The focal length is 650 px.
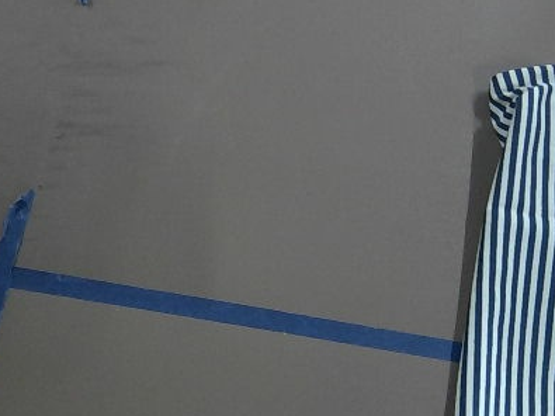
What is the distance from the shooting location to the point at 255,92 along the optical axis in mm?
339

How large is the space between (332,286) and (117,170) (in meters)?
0.118

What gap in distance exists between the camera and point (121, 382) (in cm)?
29.3

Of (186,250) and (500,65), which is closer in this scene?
(186,250)

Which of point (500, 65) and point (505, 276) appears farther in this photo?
point (500, 65)

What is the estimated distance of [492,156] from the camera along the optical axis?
345 mm

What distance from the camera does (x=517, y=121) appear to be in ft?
1.105

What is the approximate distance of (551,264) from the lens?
0.322 m

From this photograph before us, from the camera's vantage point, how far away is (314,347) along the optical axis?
1.003 feet

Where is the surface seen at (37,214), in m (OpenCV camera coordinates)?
(-0.113, 0.003, 0.310)

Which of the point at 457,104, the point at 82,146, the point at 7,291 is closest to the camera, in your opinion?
the point at 7,291

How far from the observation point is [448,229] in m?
0.330

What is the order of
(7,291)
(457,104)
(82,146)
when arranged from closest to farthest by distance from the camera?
(7,291) < (82,146) < (457,104)

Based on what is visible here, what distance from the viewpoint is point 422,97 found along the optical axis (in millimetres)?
349

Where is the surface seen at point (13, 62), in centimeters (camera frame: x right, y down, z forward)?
(-13.1, -7.2, 33.0)

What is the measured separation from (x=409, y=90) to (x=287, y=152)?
3.00 inches

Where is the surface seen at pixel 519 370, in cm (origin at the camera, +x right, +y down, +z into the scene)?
(11.7, 7.9, 31.2)

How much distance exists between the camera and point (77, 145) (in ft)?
1.055

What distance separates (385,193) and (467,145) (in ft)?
0.177

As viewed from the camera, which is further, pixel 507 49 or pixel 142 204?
pixel 507 49

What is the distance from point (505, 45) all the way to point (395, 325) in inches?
6.72

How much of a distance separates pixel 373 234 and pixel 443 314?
0.171 ft

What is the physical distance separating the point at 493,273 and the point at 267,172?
0.405 feet
